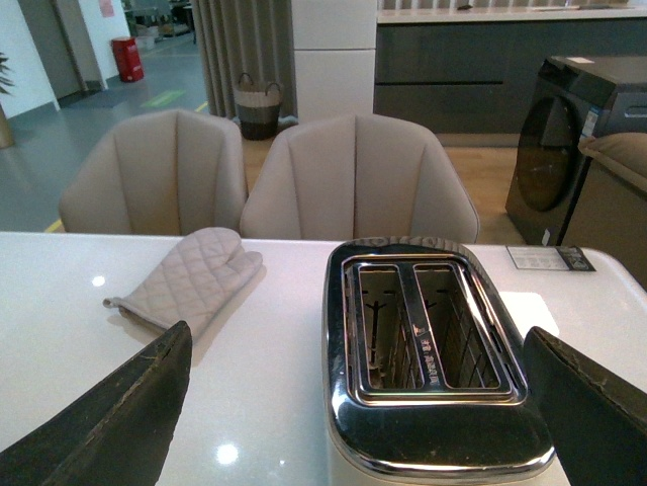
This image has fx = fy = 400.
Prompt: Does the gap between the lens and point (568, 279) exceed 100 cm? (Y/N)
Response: N.

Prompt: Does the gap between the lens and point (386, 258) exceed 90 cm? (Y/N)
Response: N.

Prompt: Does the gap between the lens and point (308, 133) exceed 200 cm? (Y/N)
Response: N.

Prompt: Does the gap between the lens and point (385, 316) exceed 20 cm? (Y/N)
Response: Y.

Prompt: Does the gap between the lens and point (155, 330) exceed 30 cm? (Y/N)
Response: Y.

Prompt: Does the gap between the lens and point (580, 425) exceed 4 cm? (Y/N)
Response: Y.

